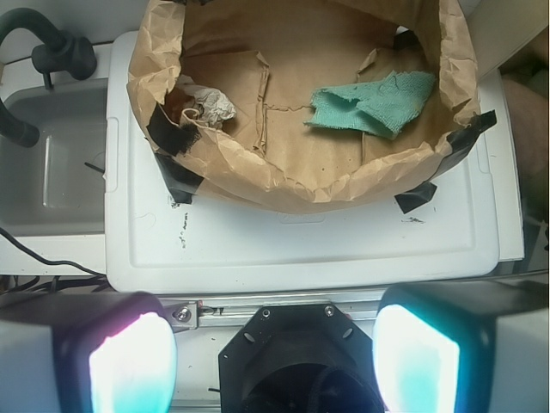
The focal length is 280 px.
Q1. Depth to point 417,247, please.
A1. It's 28.2 centimetres away.

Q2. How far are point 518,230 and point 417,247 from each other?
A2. Around 12.0 centimetres, point to point.

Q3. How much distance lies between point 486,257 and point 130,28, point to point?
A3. Roughly 46.3 centimetres in a straight line.

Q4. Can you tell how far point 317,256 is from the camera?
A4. Approximately 28.4 centimetres.

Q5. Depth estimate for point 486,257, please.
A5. Estimated at 27.9 centimetres.

